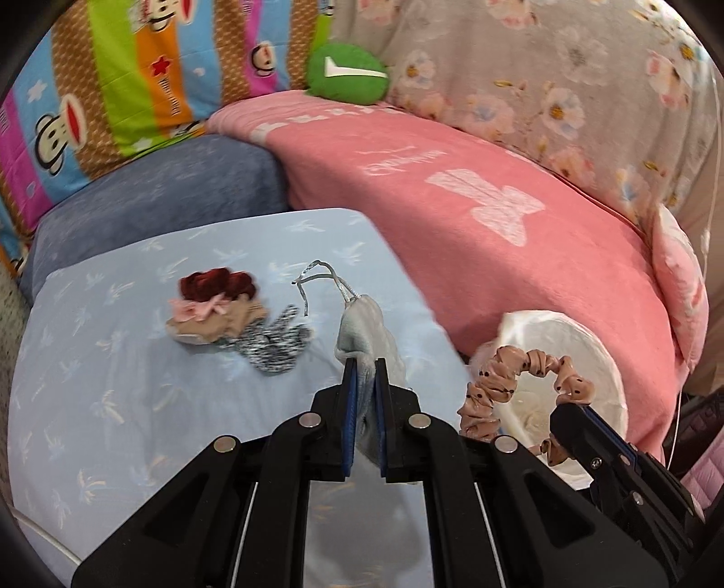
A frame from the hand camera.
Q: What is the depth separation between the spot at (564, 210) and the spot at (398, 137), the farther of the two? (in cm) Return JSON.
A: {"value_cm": 11.2}
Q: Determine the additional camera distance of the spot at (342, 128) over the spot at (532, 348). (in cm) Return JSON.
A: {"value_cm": 26.7}
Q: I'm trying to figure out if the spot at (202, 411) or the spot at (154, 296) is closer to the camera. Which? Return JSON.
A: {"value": "spot at (202, 411)"}
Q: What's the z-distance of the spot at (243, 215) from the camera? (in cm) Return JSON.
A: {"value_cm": 64.8}
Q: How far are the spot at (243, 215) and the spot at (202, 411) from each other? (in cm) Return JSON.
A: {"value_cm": 56.8}
